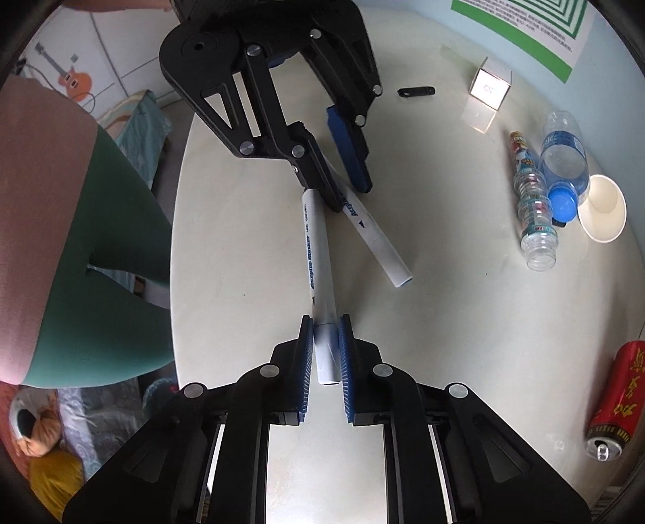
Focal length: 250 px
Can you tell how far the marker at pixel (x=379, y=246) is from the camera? 14.6 cm or so.
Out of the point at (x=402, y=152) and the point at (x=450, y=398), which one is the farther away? The point at (x=402, y=152) is further away.
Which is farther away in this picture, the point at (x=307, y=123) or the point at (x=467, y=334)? Looks like the point at (x=307, y=123).
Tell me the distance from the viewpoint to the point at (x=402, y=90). The point at (x=402, y=90) sits about 21.1 cm away.
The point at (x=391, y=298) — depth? The point at (x=391, y=298) sits about 13.5 cm away.
